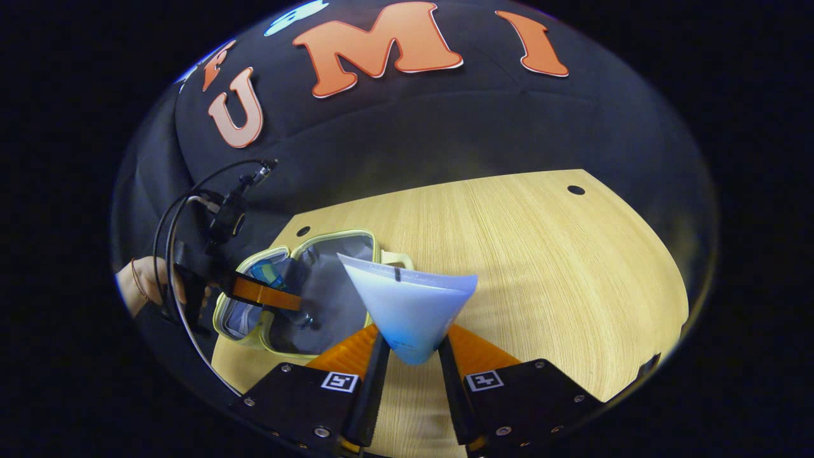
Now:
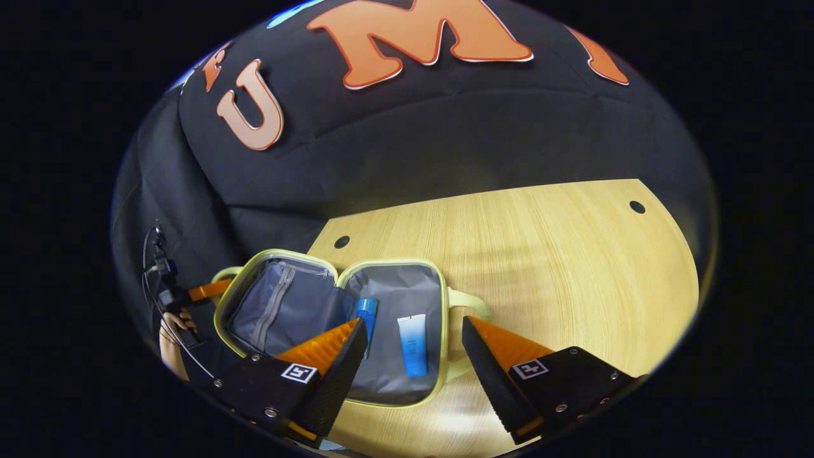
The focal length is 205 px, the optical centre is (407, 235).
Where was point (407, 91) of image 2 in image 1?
[359, 99]
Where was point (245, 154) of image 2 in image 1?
[226, 151]
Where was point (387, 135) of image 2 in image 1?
[343, 136]
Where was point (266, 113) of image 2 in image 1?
[249, 115]
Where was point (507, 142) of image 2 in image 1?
[443, 139]
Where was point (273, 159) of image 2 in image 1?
[249, 156]
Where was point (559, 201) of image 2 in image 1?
[496, 190]
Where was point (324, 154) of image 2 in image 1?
[292, 152]
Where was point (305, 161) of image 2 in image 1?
[277, 158]
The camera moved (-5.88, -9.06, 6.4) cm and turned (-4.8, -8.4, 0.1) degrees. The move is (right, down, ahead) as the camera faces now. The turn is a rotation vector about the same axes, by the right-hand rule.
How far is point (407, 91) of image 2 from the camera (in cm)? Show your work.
Match in image 1: (359, 99)
Lens distortion: too large to triangulate
Estimated depth ≈ 29.8 cm
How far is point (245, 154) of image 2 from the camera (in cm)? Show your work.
Match in image 1: (226, 151)
Lens distortion: too large to triangulate
Estimated depth ≈ 43.7 cm
